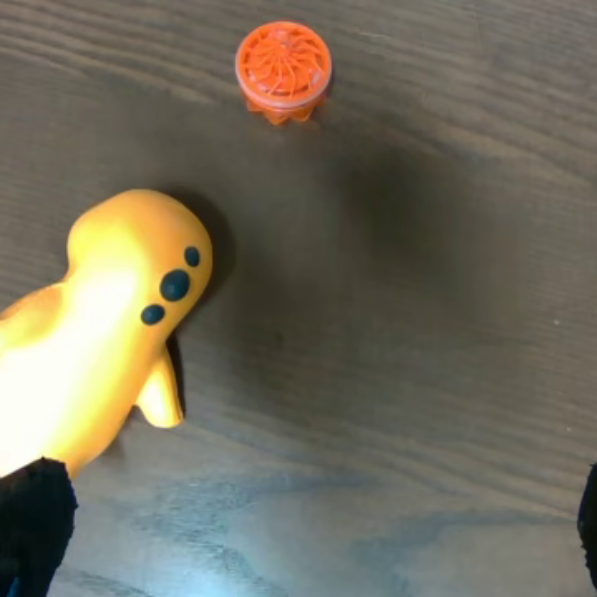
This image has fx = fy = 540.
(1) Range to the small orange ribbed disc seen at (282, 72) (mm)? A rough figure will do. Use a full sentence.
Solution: The small orange ribbed disc seen at (282, 72) has a depth from the camera of 286mm.
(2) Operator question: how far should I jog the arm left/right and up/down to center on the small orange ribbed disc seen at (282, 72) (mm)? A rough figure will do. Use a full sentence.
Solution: Pointing the fingers straight at the small orange ribbed disc seen at (282, 72) calls for a shift of 19mm to the left and 55mm up.
